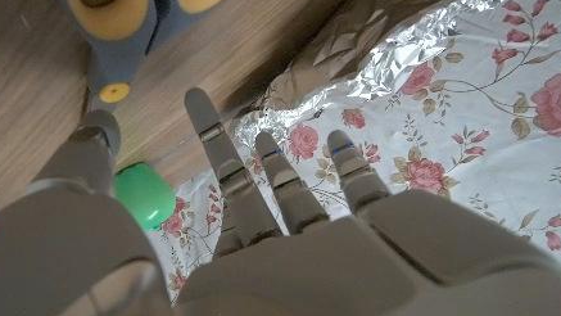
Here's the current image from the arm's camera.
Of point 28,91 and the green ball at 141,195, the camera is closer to point 28,91.
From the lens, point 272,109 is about 255 millimeters away.
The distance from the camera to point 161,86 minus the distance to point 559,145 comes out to -319 millimeters.
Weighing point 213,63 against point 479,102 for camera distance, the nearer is point 213,63.
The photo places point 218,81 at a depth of 245 millimeters.
